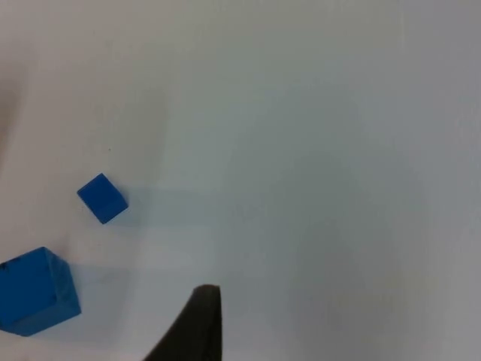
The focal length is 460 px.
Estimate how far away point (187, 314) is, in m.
0.10
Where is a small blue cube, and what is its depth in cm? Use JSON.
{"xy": [102, 198], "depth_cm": 41.3}
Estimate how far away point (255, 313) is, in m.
0.39
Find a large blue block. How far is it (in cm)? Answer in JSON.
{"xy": [39, 298], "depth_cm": 35.6}
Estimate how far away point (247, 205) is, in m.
0.43
